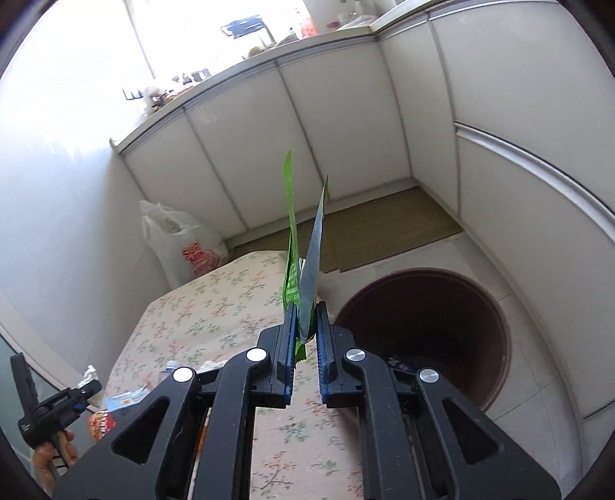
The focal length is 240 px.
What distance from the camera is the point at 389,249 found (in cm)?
80.7

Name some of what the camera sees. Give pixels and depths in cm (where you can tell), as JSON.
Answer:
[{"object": "flat green wrapper", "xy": [291, 269]}, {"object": "dark brown bin", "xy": [423, 330], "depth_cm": 41.6}]

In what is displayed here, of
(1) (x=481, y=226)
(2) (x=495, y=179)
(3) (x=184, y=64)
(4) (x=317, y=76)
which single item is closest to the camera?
(2) (x=495, y=179)

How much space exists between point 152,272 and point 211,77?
33.11 inches

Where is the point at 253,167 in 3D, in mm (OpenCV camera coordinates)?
(-222, -344, 917)

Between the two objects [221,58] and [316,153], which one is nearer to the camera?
[316,153]

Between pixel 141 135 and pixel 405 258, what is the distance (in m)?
1.182

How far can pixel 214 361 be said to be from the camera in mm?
379

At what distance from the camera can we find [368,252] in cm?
83.8

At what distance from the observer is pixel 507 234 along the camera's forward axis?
1.376 feet

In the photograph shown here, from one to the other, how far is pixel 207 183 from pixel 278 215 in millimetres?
354

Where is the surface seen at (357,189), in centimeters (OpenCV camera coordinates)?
(21.9, -27.6, 101.5)

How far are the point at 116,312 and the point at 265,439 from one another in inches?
29.33

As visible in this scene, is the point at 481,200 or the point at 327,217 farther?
the point at 327,217

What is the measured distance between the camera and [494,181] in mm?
412

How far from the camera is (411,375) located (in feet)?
0.221

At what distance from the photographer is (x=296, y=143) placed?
87.1 centimetres

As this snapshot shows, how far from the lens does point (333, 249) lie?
919mm
